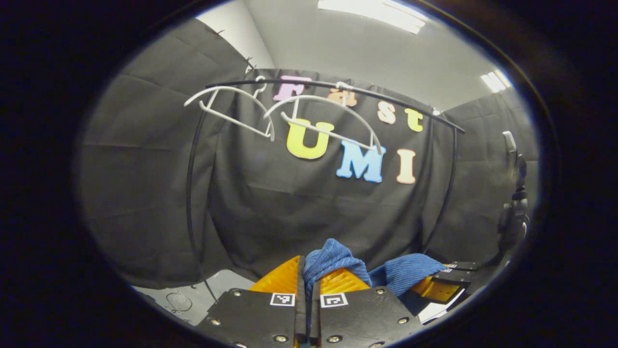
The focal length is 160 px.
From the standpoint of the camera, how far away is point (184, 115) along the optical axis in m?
0.668

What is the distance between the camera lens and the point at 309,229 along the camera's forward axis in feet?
3.077

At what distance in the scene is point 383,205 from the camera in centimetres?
97.4

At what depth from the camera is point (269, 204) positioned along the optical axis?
951 mm

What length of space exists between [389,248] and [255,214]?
1.028 m

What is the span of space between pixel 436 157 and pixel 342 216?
956 mm

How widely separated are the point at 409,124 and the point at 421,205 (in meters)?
0.789

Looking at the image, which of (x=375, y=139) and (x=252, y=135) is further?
(x=252, y=135)

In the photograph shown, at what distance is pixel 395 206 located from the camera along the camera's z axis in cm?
97.4

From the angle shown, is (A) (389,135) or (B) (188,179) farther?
(A) (389,135)

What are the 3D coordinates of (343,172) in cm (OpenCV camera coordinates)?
(23.2, -2.4, 101.3)

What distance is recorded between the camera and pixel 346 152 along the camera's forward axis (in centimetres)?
104.1

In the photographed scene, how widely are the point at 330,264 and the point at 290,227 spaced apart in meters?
0.894

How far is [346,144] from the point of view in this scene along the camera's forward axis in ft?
3.455

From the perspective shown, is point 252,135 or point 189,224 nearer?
point 189,224

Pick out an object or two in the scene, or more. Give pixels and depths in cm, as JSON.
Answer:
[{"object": "blue garment", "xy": [333, 261], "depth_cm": 10.7}, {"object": "black rail", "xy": [336, 85], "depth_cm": 38.5}]

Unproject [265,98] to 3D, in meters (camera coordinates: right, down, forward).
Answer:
(-0.357, -0.730, 1.094)

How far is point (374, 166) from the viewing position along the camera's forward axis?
3.378ft
